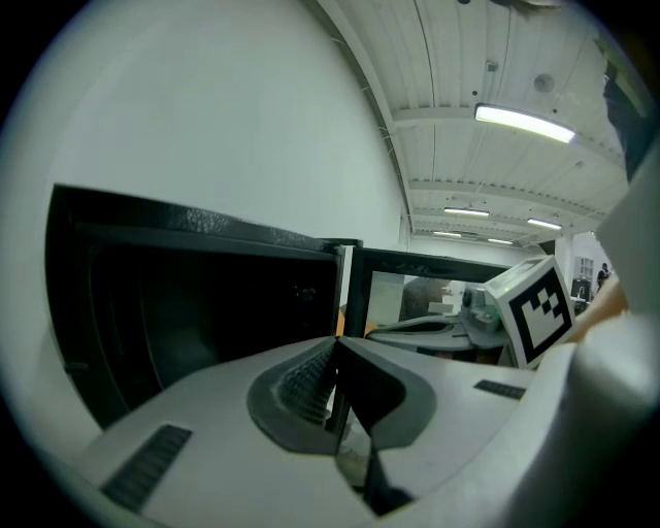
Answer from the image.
<question>Work out how far the spot at pixel (195, 242) is from the camera's viewpoint. Tell me briefly.</question>
<answer>Maybe 3.8 inches.</answer>
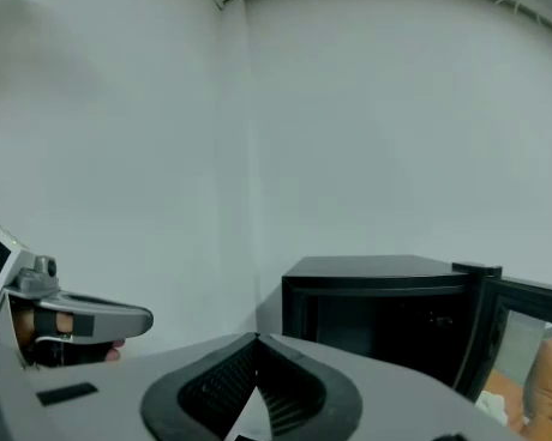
<question>Work out how far the spot at pixel (234, 83) is from the camera's viewpoint. Tell me briefly.</question>
<answer>Maybe 29.2 inches.</answer>
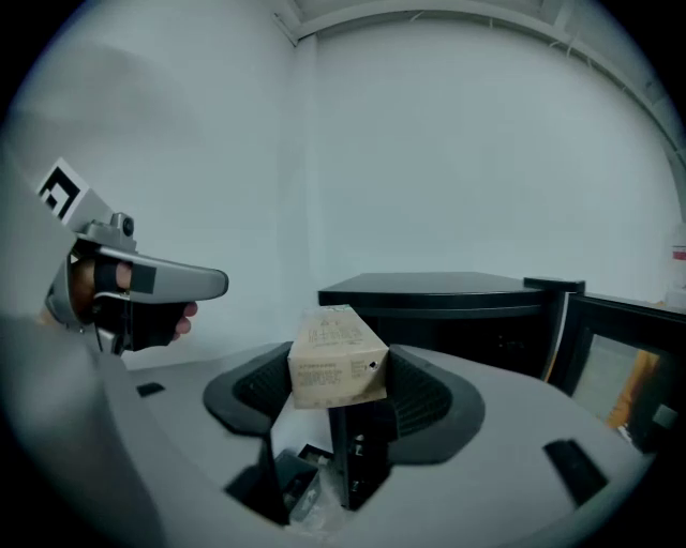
<question>Work out how far the spot at pixel (387, 226) is from the camera's viewpoint. Tell me briefly.</question>
<answer>Maybe 20.7 inches.</answer>
